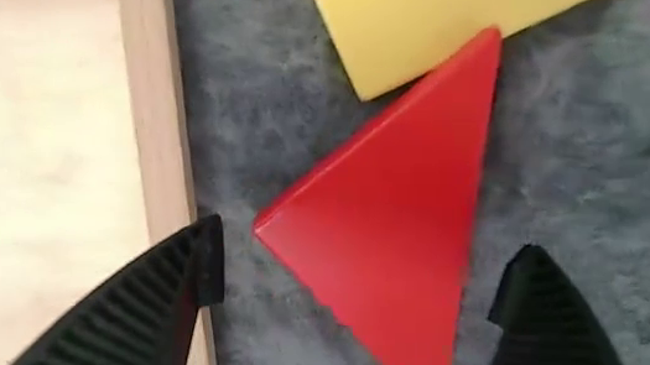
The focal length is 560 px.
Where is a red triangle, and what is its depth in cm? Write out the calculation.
Pixel: (373, 230)
Endpoints: (288, 191), (473, 220)
Apparent span = √((473 − 288)² + (220 − 191)²) = 187 px
True span ≈ 4.1 cm
Depth = focal length × true span / apparent span = 560 × 4.1 / 187 = 12.3 cm
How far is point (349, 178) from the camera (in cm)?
12.0
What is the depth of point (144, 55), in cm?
12.1
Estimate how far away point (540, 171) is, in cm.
12.9
